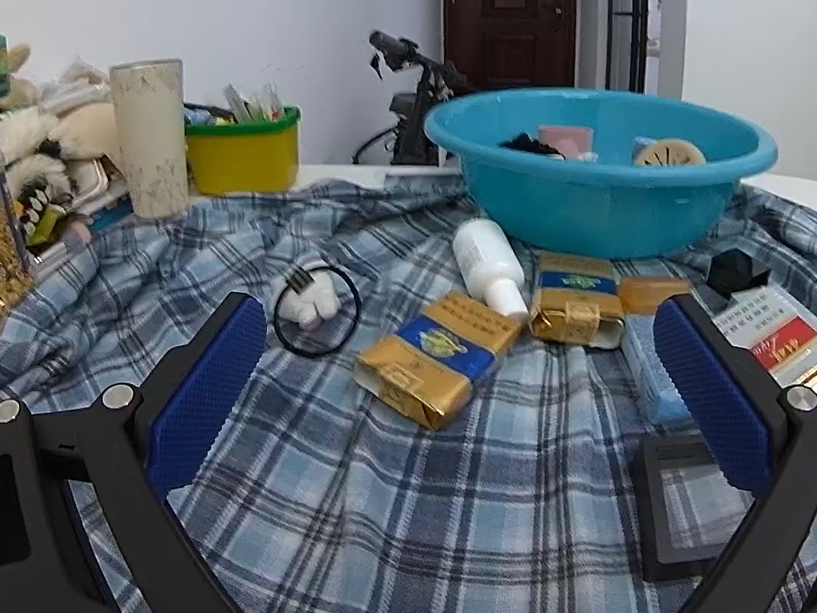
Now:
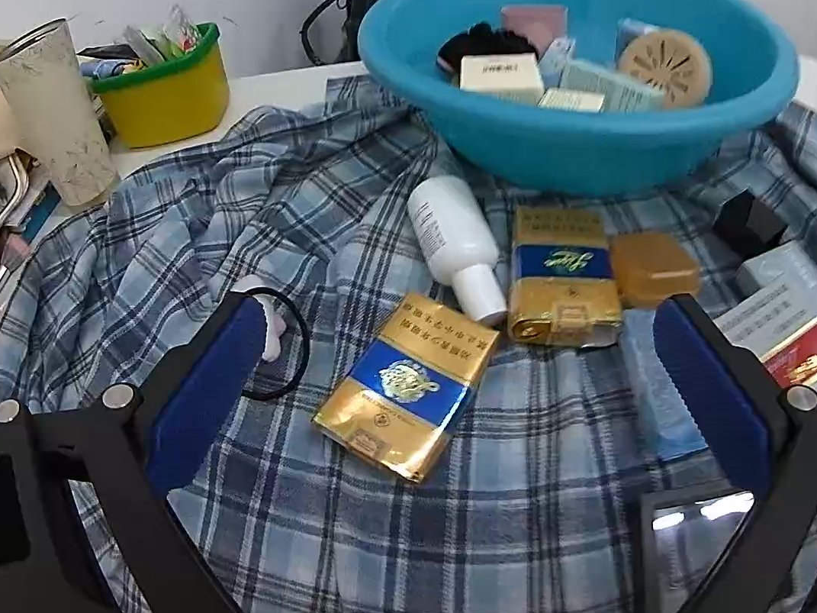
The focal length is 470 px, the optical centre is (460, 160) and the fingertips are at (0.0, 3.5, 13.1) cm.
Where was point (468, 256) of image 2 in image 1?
[500, 271]
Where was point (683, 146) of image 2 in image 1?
[679, 194]
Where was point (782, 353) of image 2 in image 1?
[765, 340]
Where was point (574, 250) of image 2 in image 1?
[586, 277]
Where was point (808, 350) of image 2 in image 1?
[787, 337]
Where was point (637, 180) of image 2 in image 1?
[641, 245]
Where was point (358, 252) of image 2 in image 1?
[408, 267]
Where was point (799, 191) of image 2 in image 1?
[781, 250]
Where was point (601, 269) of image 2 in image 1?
[608, 289]
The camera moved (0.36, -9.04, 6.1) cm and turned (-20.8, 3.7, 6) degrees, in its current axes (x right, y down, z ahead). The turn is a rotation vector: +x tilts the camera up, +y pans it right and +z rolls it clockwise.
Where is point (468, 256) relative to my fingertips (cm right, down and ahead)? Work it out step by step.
Same point in image 1: (500, 271)
Lens distortion: small
With the camera's turn undone = (500, 271) rotated by (20.8, -3.7, -6) degrees = (471, 95)
Parallax in y = 95 - 256 = -161 px
Pixels from centre = 95 - 160 = -65 px
Depth = (focal length · move down - pixels from centre · move ahead) / parallax = (470 · (-9.04) - (-65) · 6.1) / (-161) = (-4248.8 - (-396.5)) / (-161) = -3852.3 / (-161) = 23.9 cm
Right of the camera = (x - centre x) · depth / focal length = (468 - 460) · 23.9 / 470 = 0.4 cm
Down from the camera = (y - centre y) · depth / focal length = (256 - 160) · 23.9 / 470 = 4.9 cm
Offset = (right, down, depth) - fingertips = (0.4, 4.9, 23.9) - (0.0, 3.5, 13.1) = (0.4, 1.4, 10.8) cm
Between the fingers? no
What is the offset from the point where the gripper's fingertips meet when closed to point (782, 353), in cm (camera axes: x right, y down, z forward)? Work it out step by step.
Same point in image 1: (765, 340)
Lens distortion: too large to triangulate
Depth by eye ≈ 17.1 cm
Right of the camera ≈ 15.3 cm
Down from the camera ≈ 9.2 cm
Offset = (right, down, depth) - fingertips = (15.3, 9.2, 17.1) - (0.0, 3.5, 13.1) = (15.3, 5.7, 4.0) cm
Between the fingers? no
